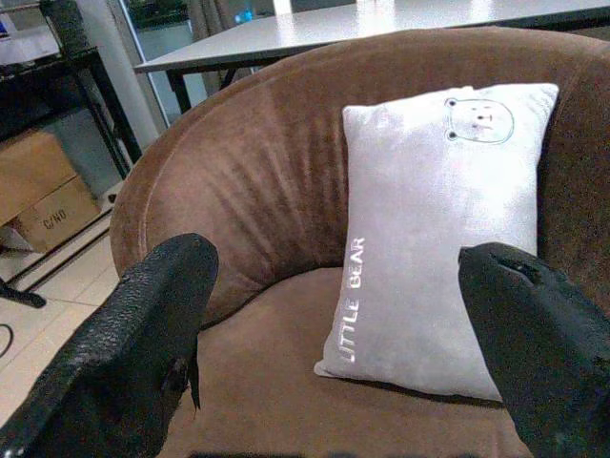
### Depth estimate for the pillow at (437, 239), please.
Depth: 44.6 centimeters.

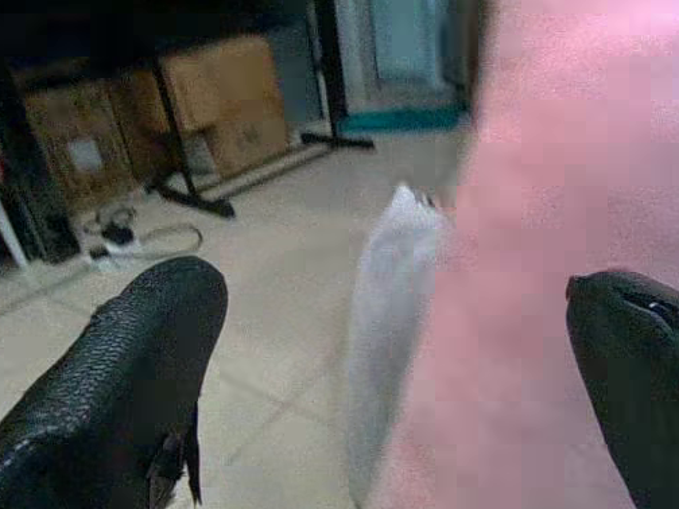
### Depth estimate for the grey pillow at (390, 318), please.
Depth: 55.5 centimeters.

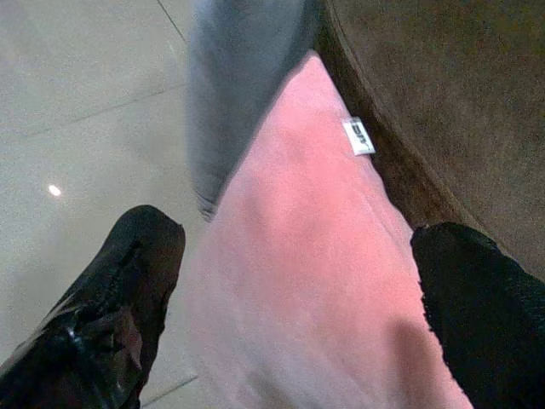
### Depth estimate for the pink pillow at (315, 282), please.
Depth: 18.7 centimeters.

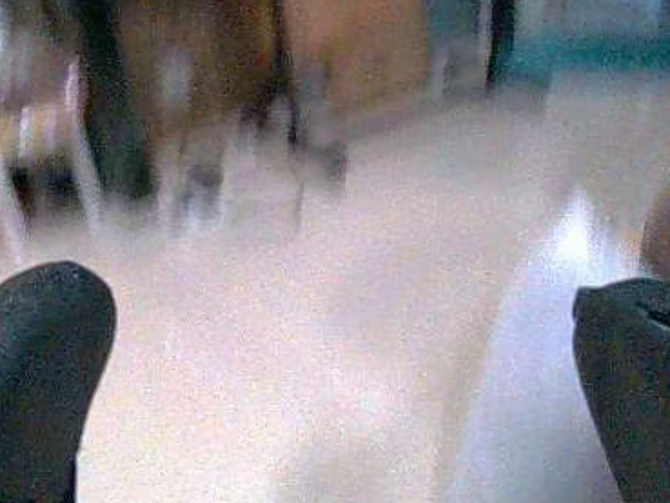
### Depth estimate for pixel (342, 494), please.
Depth: 94.2 centimeters.

